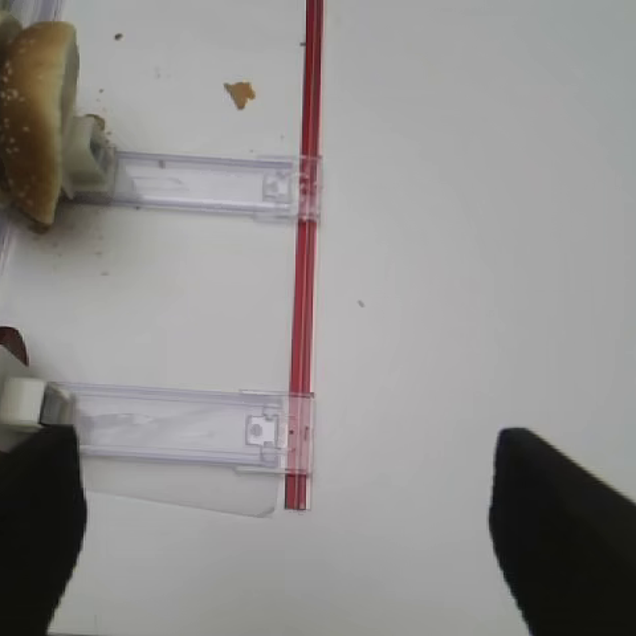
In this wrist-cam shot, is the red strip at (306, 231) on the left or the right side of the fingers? right
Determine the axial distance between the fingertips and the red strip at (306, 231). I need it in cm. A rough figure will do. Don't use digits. twenty-four centimetres
